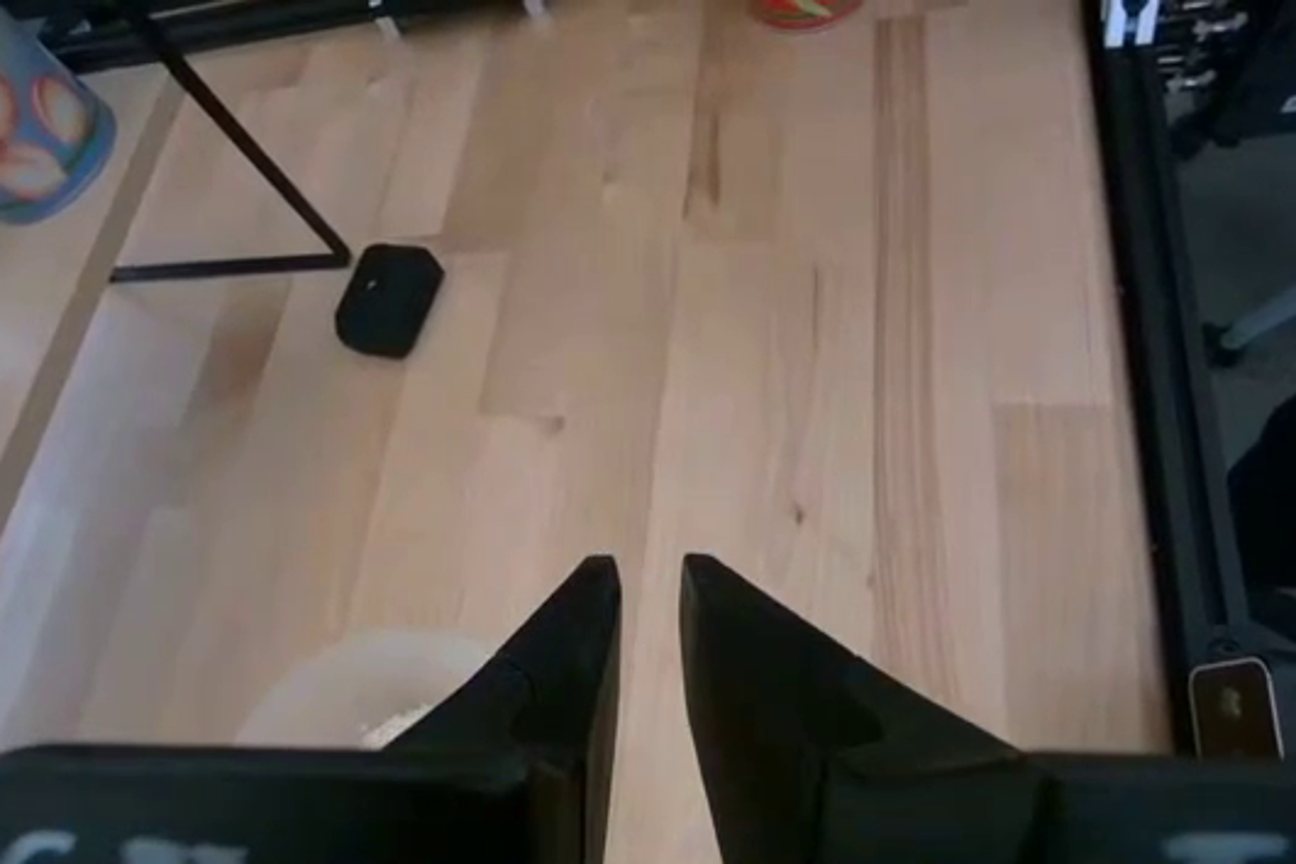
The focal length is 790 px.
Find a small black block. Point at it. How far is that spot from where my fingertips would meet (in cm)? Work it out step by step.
Where the fingertips would meet: pixel (644, 584), depth ~ 11.0 cm
Small black block: pixel (394, 289), depth ~ 42.4 cm
Forward = object depth - fingertip depth = 42.4 - 11.0 = 31.4 cm
Right of the fingertips ~ -10.5 cm
Down from the fingertips ~ -10.4 cm
Total distance = sqrt(forward**2 + right**2 + down**2) = sqrt(31.4**2 + (-10.5)**2 + (-10.4)**2) = 34.7 cm
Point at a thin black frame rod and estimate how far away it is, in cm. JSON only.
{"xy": [306, 259], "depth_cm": 48.4}
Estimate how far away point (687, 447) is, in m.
0.365
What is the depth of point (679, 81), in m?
0.455
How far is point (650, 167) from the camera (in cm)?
43.5
